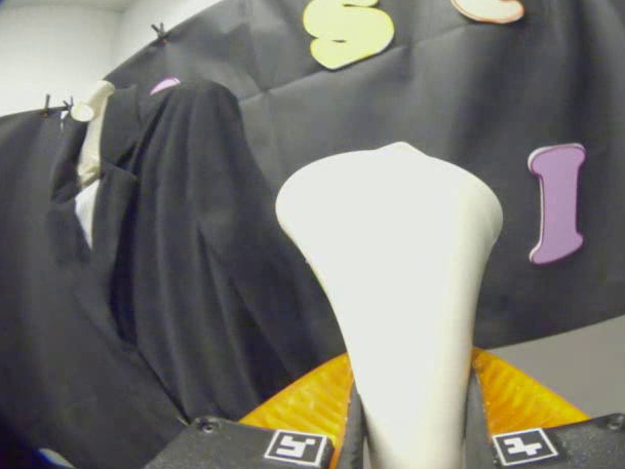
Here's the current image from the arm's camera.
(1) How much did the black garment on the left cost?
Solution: I can't tell its price from a photo.
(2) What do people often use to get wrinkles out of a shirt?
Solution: An iron or a steamer
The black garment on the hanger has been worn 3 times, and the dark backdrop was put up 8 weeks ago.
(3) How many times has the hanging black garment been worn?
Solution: It has been worn 3 times.
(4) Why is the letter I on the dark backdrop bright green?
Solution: It's actually purple
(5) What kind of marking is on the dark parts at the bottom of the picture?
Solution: Black and white square markers
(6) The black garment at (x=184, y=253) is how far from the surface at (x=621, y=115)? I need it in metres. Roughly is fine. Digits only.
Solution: 0.84
